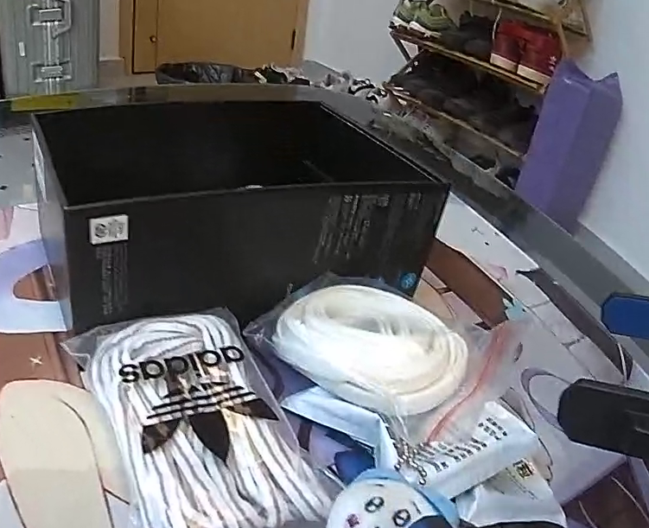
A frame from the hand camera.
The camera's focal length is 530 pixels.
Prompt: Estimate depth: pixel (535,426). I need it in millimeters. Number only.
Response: 236

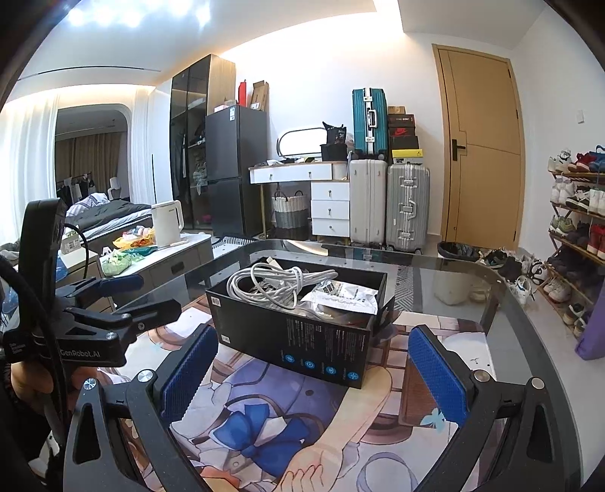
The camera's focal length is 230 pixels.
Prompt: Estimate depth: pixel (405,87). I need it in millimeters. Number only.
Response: 1663

